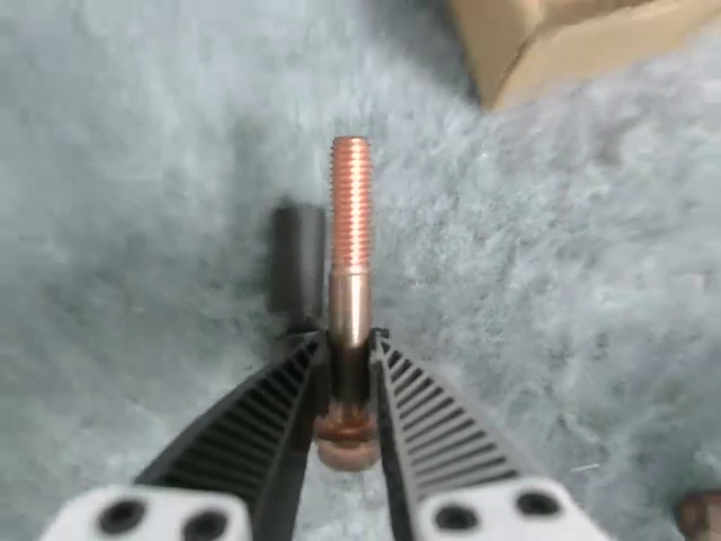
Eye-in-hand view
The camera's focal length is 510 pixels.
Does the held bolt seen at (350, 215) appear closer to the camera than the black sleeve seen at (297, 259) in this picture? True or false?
true
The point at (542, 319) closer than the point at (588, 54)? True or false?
false
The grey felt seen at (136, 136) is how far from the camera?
17.9 cm
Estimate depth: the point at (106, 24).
18.1 cm
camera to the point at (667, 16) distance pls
12.4 cm
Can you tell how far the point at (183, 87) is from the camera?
17.8 cm
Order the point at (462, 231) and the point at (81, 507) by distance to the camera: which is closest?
the point at (81, 507)
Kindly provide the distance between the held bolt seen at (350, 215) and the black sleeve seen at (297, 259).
4.2 cm
